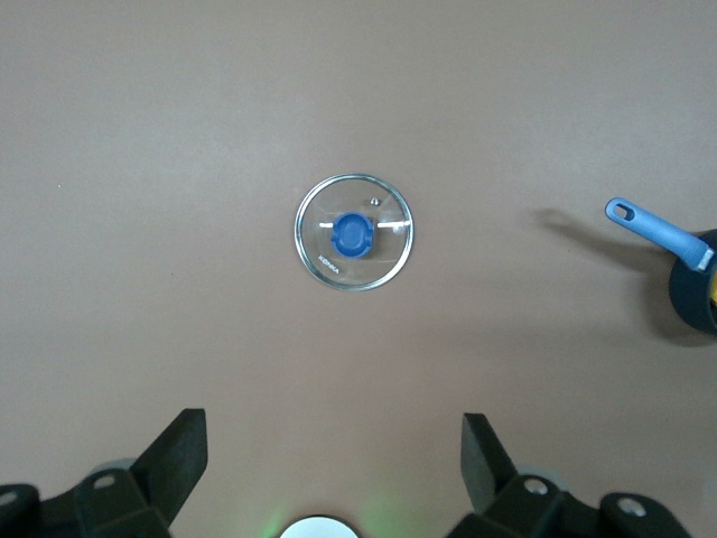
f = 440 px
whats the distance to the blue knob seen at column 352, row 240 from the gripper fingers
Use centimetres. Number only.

44.1

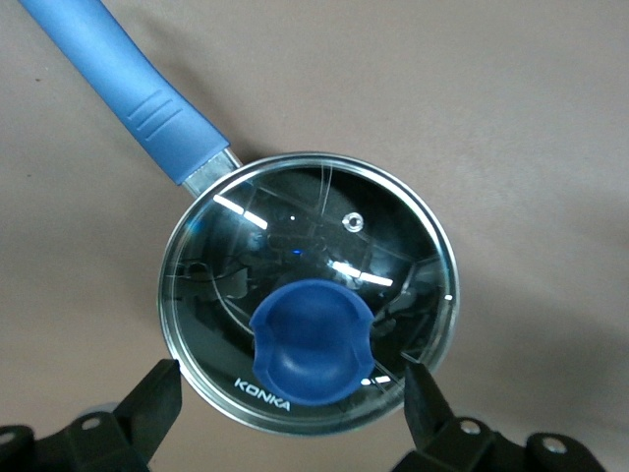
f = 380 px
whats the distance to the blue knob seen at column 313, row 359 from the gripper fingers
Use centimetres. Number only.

1.8

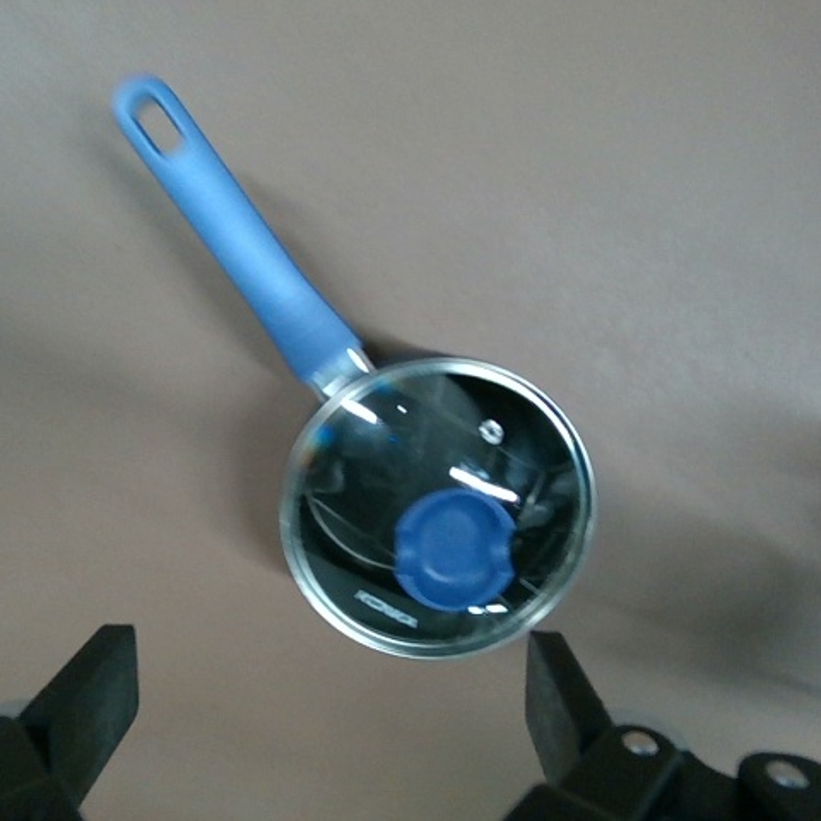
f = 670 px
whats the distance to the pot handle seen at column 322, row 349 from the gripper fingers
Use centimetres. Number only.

20.1

